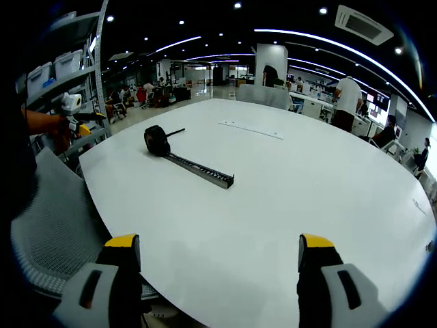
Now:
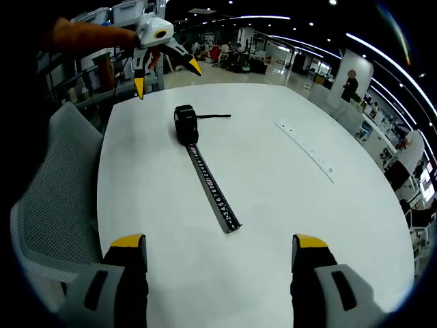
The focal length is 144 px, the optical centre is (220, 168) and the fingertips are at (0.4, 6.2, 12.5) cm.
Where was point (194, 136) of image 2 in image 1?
[167, 147]
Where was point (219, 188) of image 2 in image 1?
[205, 167]
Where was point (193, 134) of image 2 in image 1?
[166, 146]
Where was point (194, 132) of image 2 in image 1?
[165, 144]
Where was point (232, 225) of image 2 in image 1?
[229, 180]
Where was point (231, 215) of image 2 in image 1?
[224, 175]
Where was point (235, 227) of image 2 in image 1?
[232, 180]
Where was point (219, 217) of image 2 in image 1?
[216, 181]
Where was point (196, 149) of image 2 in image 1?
[173, 154]
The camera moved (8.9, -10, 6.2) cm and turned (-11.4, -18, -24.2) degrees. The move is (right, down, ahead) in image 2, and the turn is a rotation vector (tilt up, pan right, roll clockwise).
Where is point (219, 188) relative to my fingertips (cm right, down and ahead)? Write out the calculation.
In image 1: (205, 167)
Lens distortion: small
Without the rotation = (205, 167) rotated by (11.4, 18, 24.2) degrees = (258, 142)
Disparity in y = 142 − 188 = -46 px
Pixels from centre = 142 − 168 = -26 px
Depth = (focal length × move down − pixels from centre × move ahead) / disparity = (144 × (-10) − (-26) × 6.2) / (-46) = (-1440 − (-161.2)) / (-46) = -1278.8 / (-46) = 27.8 cm
Right of the camera = (x − centre x) × depth / focal length = (219 − 220) × 27.8 / 144 = -0.2 cm
Down from the camera = (y − centre y) × depth / focal length = (188 − 168) × 27.8 / 144 = 3.9 cm
Offset = (right, down, depth) − fingertips = (-0.2, 3.9, 27.8) − (0.4, 6.2, 12.5) = (-0.6, -2.3, 15.3) cm
Between the fingers? no
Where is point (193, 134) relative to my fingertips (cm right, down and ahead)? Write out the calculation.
In image 1: (166, 146)
Lens distortion: small
Without the rotation = (166, 146) rotated by (11.4, 18, 24.2) degrees = (230, 107)
Disparity in x = 230 − 193 = 37 px
Pixels from centre = 230 − 220 = 10 px
Depth = (focal length × move right − pixels from centre × move ahead) / disparity = (144 × 8.9 − 10 × 6.2) / 37 = (1281.6 − 62) / 37 = 1219.6 / 37 = 33.0 cm
Right of the camera ≈ -6.3 cm
Down from the camera ≈ -7.9 cm
Offset = (right, down, depth) − fingertips = (-6.3, -7.9, 33.0) − (0.4, 6.2, 12.5) = (-6.7, -14.1, 20.5) cm
Between the fingers? no
